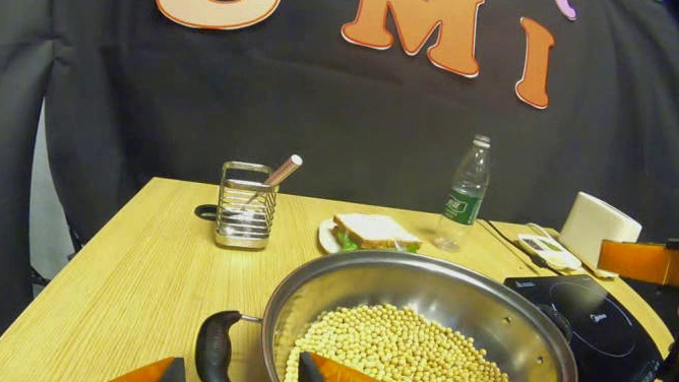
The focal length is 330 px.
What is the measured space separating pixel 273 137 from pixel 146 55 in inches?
14.97

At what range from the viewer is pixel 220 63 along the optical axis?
25.26 inches

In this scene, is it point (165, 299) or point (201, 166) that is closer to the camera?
point (165, 299)

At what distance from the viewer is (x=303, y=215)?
0.59 meters

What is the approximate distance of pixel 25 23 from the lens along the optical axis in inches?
13.36

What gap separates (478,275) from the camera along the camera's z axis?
1.094 ft

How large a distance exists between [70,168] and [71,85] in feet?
0.75

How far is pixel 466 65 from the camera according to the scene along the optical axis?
731mm

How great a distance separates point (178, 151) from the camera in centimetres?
70.2

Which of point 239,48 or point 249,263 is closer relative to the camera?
point 249,263

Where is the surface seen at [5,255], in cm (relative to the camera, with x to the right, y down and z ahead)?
(-65.4, 15.1, 37.9)

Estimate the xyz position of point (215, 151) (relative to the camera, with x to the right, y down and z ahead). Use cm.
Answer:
(-28.7, -10.7, 71.9)

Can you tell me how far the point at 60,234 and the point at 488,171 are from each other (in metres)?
1.01

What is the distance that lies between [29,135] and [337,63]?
70.3 centimetres

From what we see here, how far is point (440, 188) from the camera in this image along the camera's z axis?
0.84m

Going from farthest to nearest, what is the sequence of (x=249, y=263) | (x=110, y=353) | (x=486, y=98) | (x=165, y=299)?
(x=486, y=98)
(x=249, y=263)
(x=165, y=299)
(x=110, y=353)

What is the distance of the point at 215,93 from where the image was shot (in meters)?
0.67

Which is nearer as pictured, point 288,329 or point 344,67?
point 288,329

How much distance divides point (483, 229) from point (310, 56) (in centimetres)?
60.9

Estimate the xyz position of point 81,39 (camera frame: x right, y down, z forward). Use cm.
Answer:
(-55.7, -42.5, 49.8)

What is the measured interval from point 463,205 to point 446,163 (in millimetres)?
289

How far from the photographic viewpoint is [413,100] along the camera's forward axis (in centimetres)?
75.0

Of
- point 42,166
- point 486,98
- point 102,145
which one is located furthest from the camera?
point 486,98
